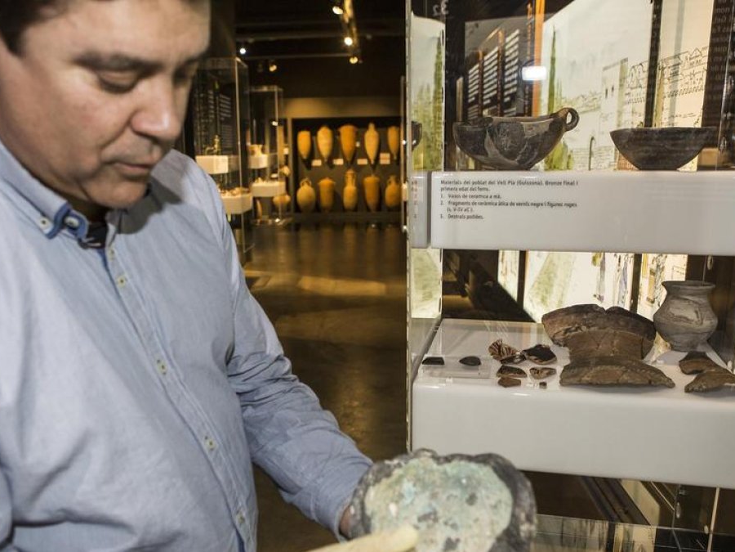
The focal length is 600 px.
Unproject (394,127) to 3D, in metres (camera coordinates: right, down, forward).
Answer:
(0.47, -2.57, 10.53)

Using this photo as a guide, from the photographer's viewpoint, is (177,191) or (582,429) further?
(582,429)

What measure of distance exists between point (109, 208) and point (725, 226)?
1211 mm

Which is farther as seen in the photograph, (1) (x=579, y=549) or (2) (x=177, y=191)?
(1) (x=579, y=549)

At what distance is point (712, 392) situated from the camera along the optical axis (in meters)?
1.37

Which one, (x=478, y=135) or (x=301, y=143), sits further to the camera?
(x=301, y=143)

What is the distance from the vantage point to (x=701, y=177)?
4.28 ft

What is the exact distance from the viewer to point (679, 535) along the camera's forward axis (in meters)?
1.74

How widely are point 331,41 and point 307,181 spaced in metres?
2.31

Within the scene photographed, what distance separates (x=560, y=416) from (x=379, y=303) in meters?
4.11

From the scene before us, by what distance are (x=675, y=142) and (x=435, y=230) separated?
547 mm

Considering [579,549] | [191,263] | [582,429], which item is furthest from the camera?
[579,549]

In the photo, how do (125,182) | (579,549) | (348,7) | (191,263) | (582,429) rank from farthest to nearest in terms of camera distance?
(348,7)
(579,549)
(582,429)
(191,263)
(125,182)

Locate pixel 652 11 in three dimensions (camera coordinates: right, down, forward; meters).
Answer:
(0.70, -0.66, 1.54)

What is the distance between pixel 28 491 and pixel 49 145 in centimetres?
40

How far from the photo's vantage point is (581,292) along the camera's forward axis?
1811mm

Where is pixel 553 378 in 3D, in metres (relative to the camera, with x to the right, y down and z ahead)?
(0.43, 0.24, 1.44)

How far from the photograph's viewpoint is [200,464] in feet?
2.70

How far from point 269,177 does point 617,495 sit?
22.6ft

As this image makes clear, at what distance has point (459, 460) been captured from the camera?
30.3 inches

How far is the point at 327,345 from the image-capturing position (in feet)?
14.6

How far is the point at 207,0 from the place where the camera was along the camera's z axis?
71cm

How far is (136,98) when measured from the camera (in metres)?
0.69
